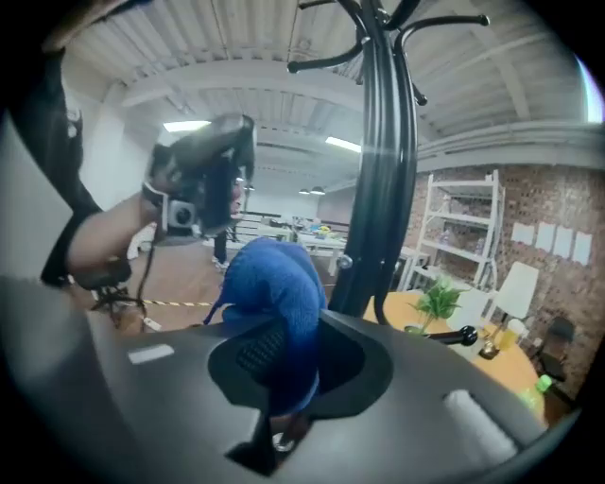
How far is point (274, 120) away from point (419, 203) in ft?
11.505

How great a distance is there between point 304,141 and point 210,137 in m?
3.890

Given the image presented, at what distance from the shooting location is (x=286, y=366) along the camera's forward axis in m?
0.081

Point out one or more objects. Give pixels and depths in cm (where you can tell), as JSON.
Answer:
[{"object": "cloth", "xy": [275, 303], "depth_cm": 8.2}, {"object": "pole", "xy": [378, 188]}]

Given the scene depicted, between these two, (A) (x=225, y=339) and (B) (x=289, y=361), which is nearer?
(A) (x=225, y=339)

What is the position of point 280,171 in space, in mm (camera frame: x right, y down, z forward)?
(-865, -2256, 4486)

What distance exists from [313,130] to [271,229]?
2426mm

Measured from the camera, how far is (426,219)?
68.54 inches

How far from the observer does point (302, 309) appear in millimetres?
84

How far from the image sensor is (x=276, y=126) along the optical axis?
2729 mm

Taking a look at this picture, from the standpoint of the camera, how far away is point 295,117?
2343 millimetres

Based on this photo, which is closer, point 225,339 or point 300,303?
point 225,339

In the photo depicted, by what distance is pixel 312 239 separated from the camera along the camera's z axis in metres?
2.153

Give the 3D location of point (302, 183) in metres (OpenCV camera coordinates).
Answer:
(-0.104, -1.868, 4.667)

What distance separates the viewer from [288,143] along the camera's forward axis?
10.690 ft

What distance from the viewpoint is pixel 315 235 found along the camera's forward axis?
242.7 centimetres

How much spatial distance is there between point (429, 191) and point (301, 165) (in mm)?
3861

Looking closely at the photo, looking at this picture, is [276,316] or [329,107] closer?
[276,316]
